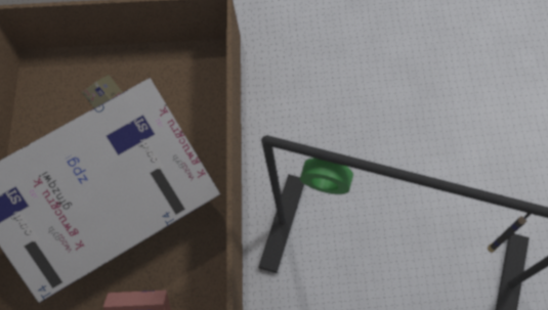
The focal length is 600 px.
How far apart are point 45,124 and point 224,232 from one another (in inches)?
14.55

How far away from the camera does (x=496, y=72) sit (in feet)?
3.390

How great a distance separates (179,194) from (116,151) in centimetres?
10.5

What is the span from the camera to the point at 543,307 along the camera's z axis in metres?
0.874

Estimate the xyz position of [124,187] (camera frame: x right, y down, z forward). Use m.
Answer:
(-0.208, 0.046, 0.852)

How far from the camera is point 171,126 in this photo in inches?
33.89

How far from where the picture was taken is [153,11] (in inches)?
40.07

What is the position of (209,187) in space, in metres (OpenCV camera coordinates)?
(-0.093, 0.047, 0.872)

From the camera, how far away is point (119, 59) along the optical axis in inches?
42.94

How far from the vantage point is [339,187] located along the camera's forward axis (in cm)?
67.1

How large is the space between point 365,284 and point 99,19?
2.025 feet

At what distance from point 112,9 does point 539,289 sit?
0.806m

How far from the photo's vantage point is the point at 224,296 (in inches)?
35.95

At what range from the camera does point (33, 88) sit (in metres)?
1.080

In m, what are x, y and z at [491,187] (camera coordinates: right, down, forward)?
(0.348, 0.052, 0.953)

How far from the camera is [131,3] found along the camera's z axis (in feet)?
3.272
